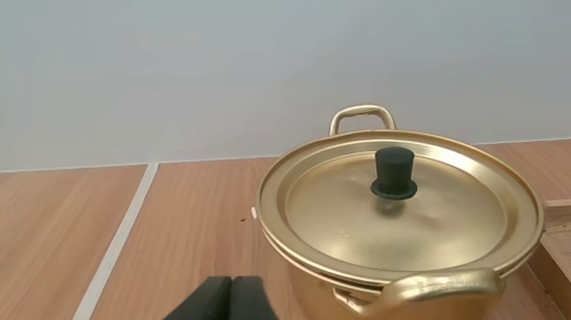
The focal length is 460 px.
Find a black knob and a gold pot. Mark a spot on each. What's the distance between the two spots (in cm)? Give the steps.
Black knob: pixel (393, 183), depth ≈ 27.1 cm
Gold pot: pixel (403, 229), depth ≈ 25.2 cm
Difference in the image plane ≈ 2.5 cm
Depth difference = 27.1 - 25.2 = 1.9 cm
Straight-line distance = √(difference in the image plane² + depth difference²) = √(2.5² + 1.9²) = 3.1 cm
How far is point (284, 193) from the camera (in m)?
0.302
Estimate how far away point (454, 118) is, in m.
0.478
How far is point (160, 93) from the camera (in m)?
0.462
